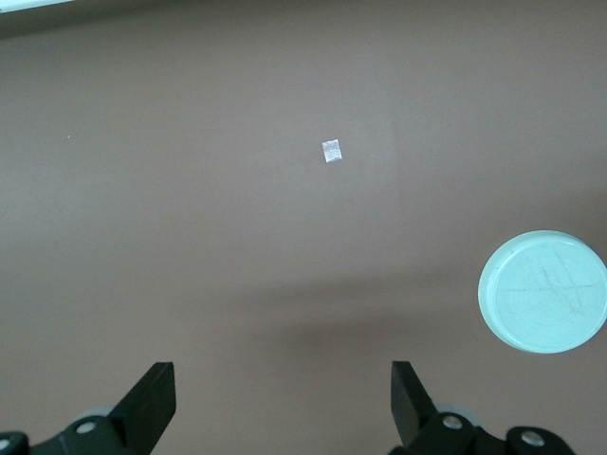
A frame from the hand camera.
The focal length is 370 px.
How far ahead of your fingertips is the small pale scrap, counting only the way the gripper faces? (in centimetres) approx. 39.0 cm
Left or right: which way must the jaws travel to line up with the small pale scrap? right
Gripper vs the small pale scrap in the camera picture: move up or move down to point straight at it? up
